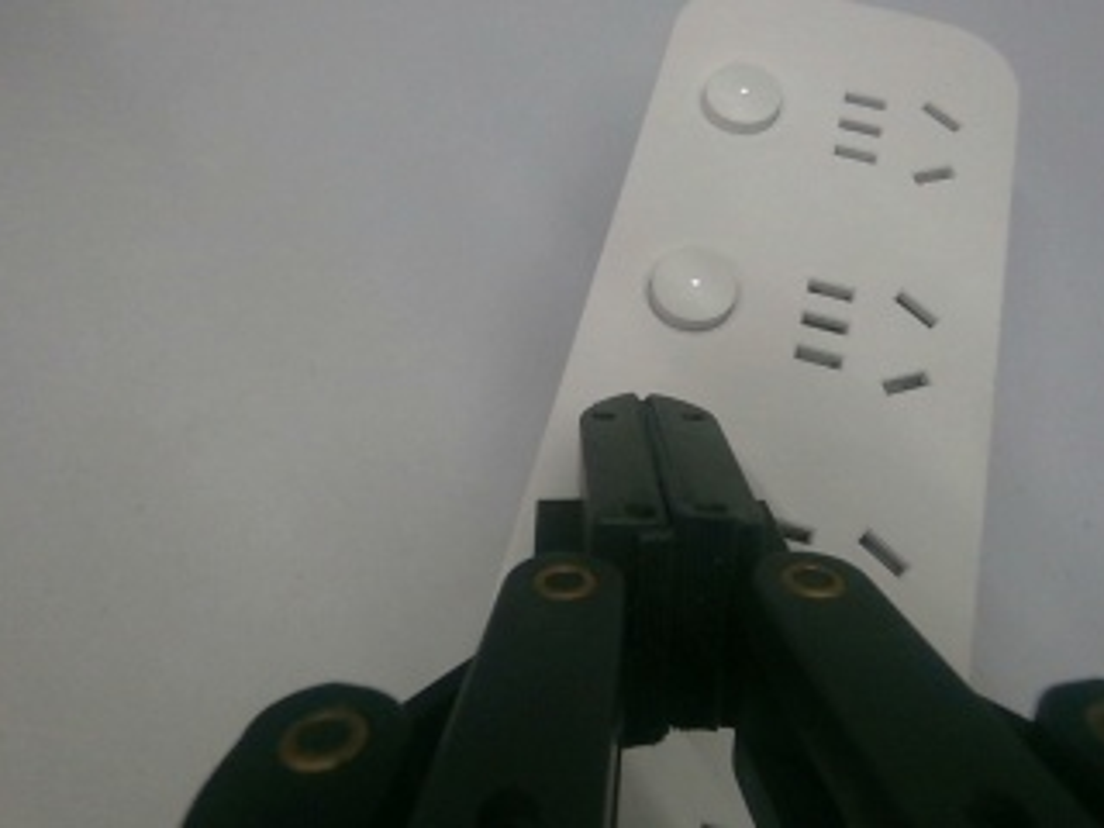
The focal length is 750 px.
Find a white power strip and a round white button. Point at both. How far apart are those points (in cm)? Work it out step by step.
White power strip: pixel (795, 305), depth ≈ 12.4 cm
Round white button: pixel (695, 274), depth ≈ 12.5 cm
Difference in the image plane ≈ 1.7 cm
Depth difference = 12.5 − 12.4 = 0.1 cm
Straight-line distance = √(difference in the image plane² + depth difference²) = √(1.7² + 0.1²) = 1.7 cm
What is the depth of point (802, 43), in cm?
14.5
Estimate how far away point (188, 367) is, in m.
0.15
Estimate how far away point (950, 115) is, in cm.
13.9
